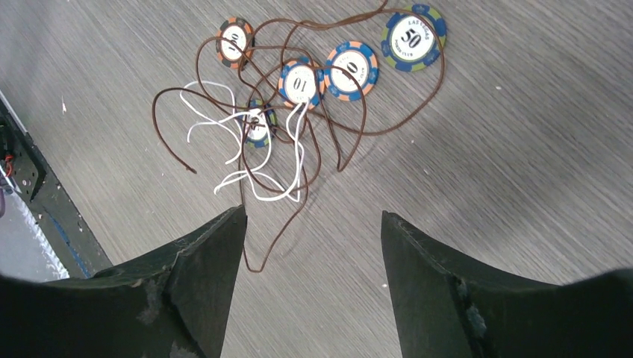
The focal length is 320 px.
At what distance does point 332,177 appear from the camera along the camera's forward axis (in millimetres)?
246

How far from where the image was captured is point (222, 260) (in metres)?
0.117

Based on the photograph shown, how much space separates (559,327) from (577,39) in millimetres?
184

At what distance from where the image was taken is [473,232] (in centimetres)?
20.5

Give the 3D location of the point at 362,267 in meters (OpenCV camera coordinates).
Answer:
(0.034, 0.067, 0.247)

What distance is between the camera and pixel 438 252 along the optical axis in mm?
94

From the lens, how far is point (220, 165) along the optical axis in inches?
11.77

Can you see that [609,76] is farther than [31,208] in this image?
No

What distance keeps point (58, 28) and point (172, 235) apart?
0.293 meters

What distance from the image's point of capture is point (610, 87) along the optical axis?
0.164m

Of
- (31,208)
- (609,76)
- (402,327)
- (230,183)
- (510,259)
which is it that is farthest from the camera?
(31,208)

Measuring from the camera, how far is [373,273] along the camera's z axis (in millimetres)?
243

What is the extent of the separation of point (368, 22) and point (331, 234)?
156 mm

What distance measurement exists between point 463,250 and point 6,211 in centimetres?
70.2

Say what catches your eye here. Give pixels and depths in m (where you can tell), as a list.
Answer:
- brown cable (367,112)
- white cable (297,153)
- grey table (522,187): 0.189 m

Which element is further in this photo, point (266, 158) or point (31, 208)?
point (31, 208)

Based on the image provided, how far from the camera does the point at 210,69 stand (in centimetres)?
28.6

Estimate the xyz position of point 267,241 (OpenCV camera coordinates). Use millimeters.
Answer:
(-45, 54, 287)
